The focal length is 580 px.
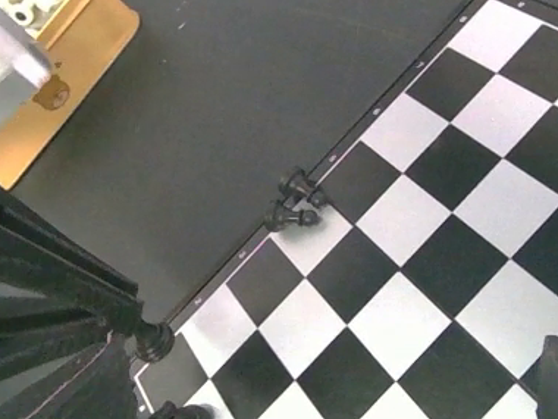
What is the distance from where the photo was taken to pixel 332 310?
248mm

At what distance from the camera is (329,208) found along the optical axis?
0.271m

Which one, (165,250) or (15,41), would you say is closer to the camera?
(15,41)

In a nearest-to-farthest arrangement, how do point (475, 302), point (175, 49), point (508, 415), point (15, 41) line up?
point (15, 41) < point (508, 415) < point (475, 302) < point (175, 49)

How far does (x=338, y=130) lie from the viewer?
0.307 meters

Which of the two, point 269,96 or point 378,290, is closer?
point 378,290

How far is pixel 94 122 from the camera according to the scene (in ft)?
1.414

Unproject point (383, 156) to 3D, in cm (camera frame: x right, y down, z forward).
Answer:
(4.9, -2.5, 26.7)

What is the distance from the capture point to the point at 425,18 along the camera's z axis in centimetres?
30.7

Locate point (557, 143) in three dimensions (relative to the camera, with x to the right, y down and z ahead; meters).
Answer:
(0.113, -0.027, 0.225)

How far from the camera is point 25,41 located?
0.171 m

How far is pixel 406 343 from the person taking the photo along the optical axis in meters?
0.226

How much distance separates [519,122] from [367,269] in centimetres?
9.0

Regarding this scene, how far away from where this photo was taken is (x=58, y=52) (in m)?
0.425

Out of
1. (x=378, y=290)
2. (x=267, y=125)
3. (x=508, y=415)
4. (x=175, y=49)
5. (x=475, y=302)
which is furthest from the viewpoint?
(x=175, y=49)

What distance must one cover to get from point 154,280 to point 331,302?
0.124 meters

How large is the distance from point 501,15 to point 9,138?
0.351 m

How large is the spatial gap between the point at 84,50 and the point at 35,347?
28.6 cm

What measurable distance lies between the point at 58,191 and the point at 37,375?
13.0 centimetres

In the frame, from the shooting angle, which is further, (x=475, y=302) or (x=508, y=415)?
(x=475, y=302)

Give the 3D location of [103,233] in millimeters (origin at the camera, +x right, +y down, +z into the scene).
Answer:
(-110, 14, 373)

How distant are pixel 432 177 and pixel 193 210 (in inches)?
5.83

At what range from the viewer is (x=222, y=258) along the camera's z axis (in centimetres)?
29.3
